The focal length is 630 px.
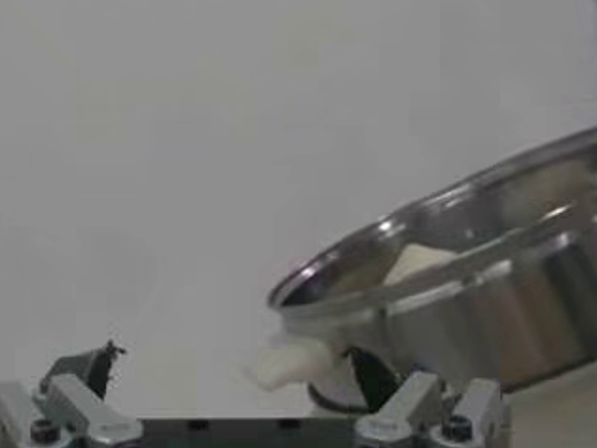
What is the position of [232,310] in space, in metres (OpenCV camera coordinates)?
(-0.076, 0.097, 0.702)

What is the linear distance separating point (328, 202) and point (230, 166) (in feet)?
0.418

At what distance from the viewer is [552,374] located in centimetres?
31.8

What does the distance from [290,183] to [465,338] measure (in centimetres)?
43.8

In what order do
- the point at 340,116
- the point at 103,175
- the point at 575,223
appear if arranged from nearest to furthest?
the point at 575,223 < the point at 103,175 < the point at 340,116

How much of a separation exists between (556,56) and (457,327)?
68.2 centimetres

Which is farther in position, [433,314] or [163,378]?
[163,378]

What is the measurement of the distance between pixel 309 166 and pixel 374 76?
14.4 cm

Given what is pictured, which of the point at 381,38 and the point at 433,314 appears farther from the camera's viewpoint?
the point at 381,38

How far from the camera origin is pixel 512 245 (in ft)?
1.059

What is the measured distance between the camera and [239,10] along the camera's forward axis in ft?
2.413

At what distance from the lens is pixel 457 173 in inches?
32.53

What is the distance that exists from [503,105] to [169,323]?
514mm

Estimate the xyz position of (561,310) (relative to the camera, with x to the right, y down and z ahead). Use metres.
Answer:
(0.123, 0.041, 0.320)

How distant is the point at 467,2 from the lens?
85.5 cm

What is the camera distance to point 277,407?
2.339ft

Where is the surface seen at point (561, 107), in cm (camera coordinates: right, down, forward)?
(34.3, -15.5, 89.2)

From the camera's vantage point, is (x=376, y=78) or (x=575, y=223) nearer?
(x=575, y=223)

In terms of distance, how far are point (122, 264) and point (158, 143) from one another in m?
0.141

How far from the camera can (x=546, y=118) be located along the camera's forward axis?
0.882 m

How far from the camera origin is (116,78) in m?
0.672

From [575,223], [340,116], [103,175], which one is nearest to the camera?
[575,223]

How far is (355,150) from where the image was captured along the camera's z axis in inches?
30.63
